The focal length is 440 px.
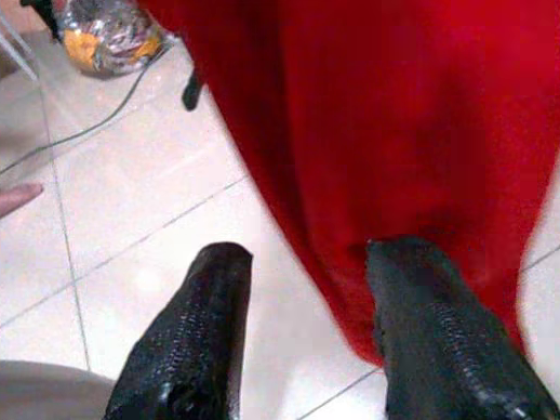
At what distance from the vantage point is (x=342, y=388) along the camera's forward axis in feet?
2.248

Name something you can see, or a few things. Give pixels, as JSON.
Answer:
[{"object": "red cloth", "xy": [386, 119]}]

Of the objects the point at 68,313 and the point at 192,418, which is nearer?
the point at 192,418

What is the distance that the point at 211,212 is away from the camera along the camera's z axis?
94.9cm

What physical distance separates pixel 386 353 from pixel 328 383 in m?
0.669

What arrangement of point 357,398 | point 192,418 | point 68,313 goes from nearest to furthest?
1. point 192,418
2. point 357,398
3. point 68,313

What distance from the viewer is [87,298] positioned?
3.044ft

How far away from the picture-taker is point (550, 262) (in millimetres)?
701

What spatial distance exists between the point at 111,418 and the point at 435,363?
0.046 metres

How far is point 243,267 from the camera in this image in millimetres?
91

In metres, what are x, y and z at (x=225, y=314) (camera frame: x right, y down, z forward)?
(-0.009, 0.017, 0.070)

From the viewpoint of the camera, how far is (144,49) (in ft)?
4.590

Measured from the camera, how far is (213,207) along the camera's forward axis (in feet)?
3.132

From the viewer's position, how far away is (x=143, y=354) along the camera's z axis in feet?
0.209

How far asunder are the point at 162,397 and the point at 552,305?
0.756 metres

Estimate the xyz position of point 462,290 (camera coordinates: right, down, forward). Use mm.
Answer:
(30, 13, 72)

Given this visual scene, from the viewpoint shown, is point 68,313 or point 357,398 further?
point 68,313
